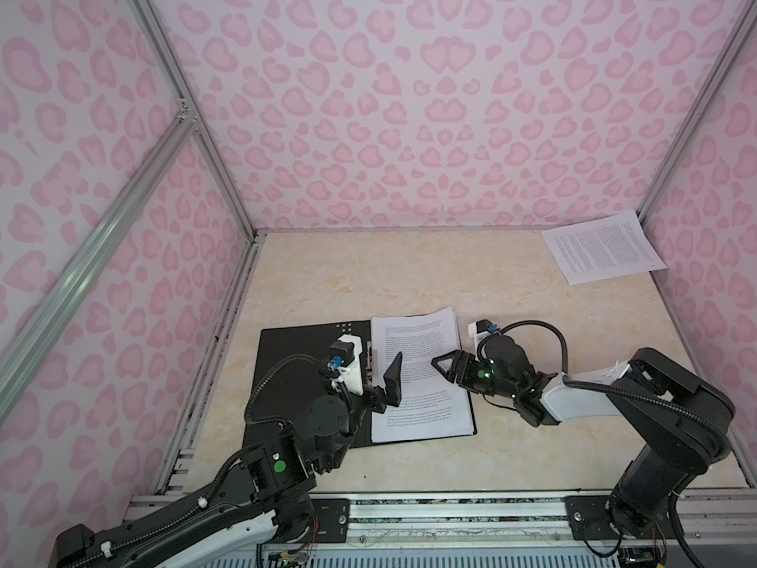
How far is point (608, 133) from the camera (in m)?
1.035
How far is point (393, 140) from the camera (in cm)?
104.6
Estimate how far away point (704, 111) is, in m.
0.951
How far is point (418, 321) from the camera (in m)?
1.015
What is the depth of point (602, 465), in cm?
81.2
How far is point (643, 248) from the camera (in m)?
1.192
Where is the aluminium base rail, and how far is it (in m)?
(704, 516), 0.762 m
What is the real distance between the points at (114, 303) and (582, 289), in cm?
105.7
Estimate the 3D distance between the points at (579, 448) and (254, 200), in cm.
105.4
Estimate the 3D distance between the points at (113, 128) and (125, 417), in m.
0.540
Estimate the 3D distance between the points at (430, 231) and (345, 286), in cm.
31.4
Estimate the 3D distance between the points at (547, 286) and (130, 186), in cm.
97.6
